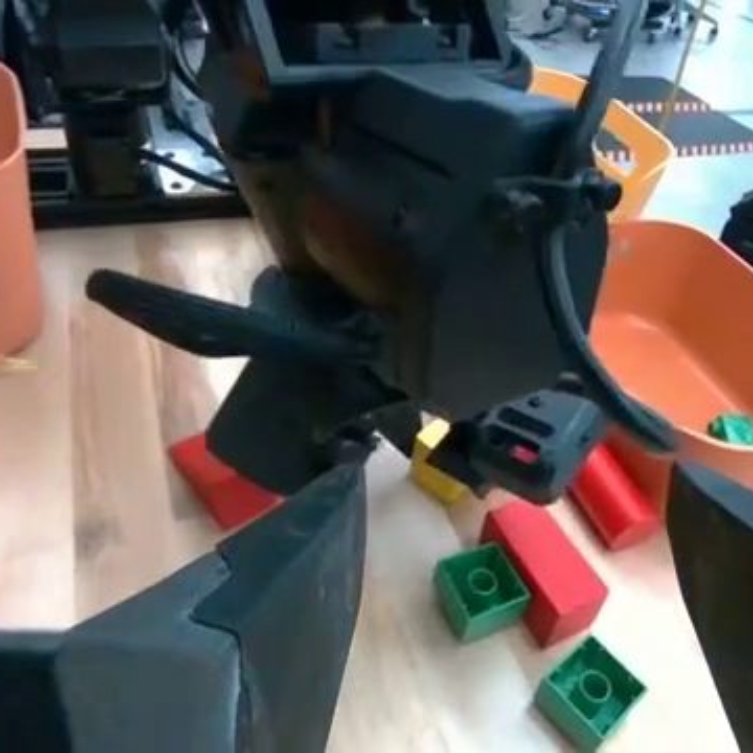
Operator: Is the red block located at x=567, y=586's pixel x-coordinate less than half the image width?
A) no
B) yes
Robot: A)
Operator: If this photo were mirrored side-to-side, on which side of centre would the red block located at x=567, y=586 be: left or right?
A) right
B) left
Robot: B)
